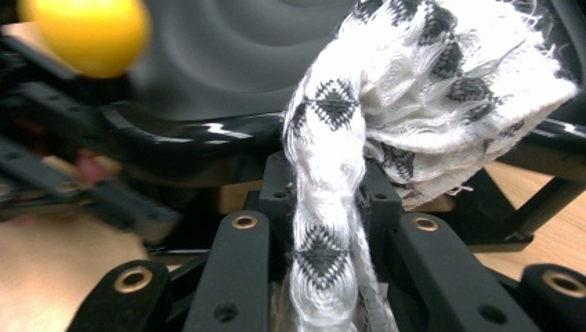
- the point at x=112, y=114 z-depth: 13.4 centimeters
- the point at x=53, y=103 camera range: 14.2 centimeters
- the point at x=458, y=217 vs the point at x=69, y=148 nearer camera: The point at x=69, y=148
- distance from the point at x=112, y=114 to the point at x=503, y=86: 14.9 centimeters
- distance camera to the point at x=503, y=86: 8.4 centimeters
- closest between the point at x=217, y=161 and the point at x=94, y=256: The point at x=217, y=161
